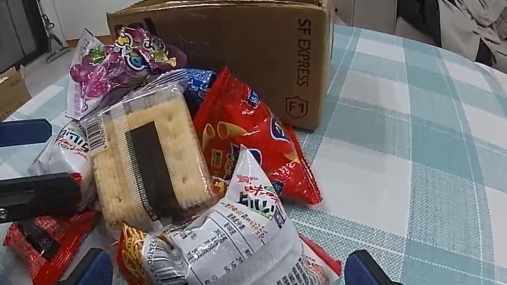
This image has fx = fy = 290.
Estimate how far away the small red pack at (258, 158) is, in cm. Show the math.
True span ≈ 10.1 cm
Edges: (202, 103), (303, 203)
Span in pixels = √((303 − 202)² + (203 − 103)²) = 142 px
Distance = focal length × true span ÷ span in pixels = 290 × 10.1 ÷ 142 = 20.6 cm
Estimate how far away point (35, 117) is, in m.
0.376
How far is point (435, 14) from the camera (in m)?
0.941
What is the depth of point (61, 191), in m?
0.154
